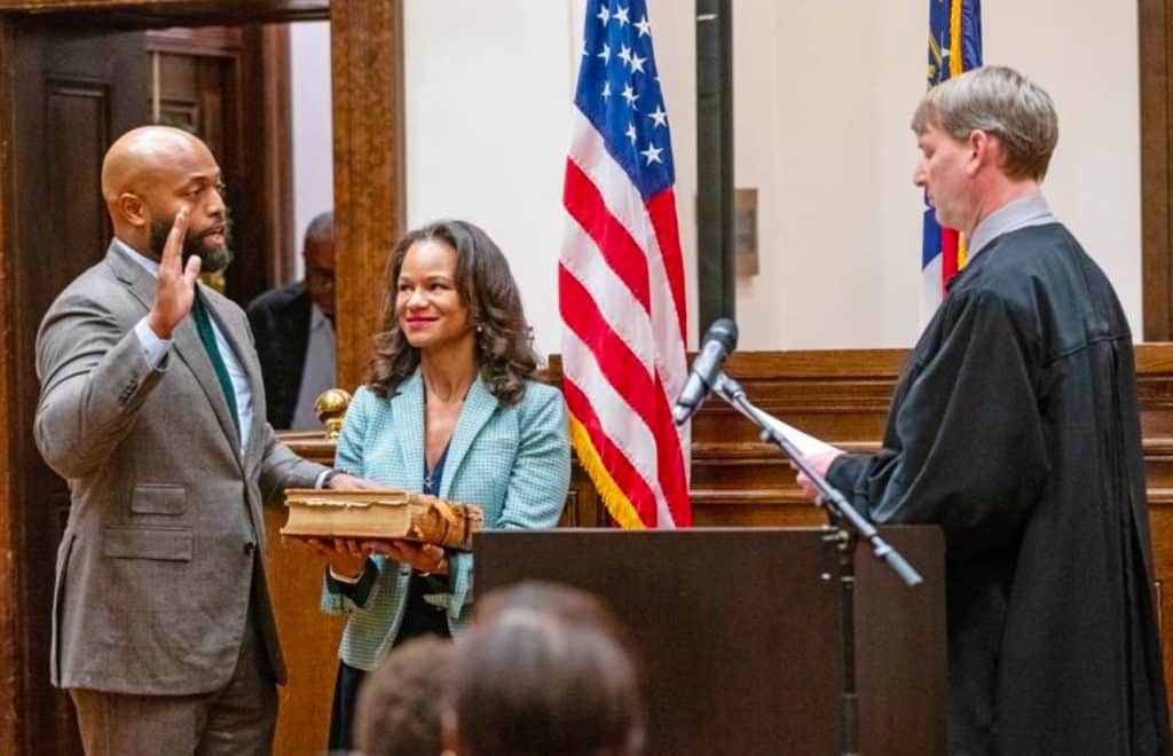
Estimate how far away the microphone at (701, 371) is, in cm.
580.9
